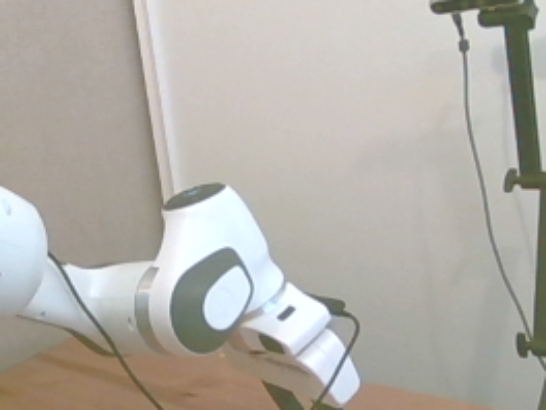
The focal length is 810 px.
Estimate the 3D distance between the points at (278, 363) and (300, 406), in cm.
11.5
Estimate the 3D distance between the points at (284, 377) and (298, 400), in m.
0.089
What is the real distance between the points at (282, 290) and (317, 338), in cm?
6.1
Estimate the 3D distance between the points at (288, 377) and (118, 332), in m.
0.204
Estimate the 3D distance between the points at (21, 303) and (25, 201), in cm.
7.7
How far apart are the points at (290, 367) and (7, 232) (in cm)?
38.5
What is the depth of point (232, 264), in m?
0.771
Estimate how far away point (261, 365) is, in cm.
91.8
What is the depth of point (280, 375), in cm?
89.5
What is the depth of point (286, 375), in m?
0.882
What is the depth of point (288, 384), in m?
0.891
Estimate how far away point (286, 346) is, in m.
0.802
